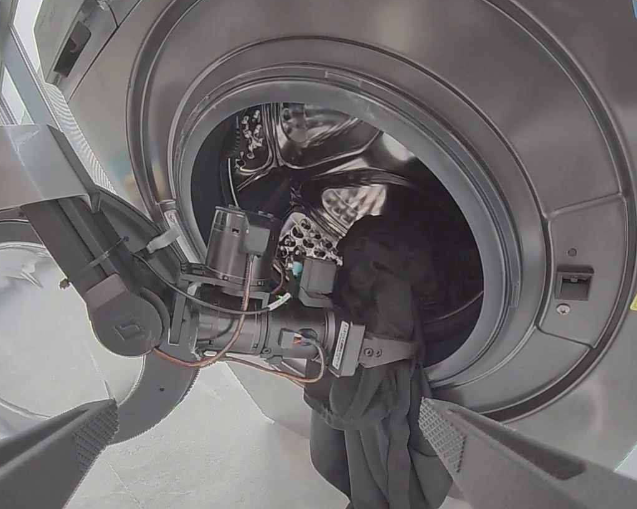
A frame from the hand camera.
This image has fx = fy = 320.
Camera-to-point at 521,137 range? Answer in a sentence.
I'd say 5.6 inches.
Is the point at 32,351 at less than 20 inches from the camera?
Yes
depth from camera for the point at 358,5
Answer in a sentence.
The point at 358,5 sits about 5.2 inches away.
